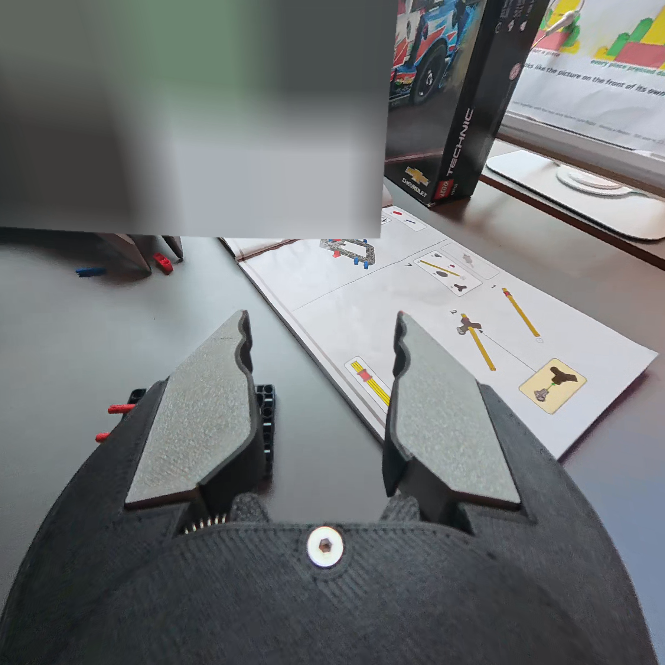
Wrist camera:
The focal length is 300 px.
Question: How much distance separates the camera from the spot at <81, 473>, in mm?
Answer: 62 millimetres

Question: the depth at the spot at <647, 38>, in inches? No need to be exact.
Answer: 11 inches

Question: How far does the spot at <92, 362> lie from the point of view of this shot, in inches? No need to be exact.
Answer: 8 inches

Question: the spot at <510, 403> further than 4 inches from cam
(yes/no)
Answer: Yes

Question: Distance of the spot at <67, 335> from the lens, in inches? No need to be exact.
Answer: 9 inches

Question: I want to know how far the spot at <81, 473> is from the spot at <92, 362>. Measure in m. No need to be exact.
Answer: 0.18 metres

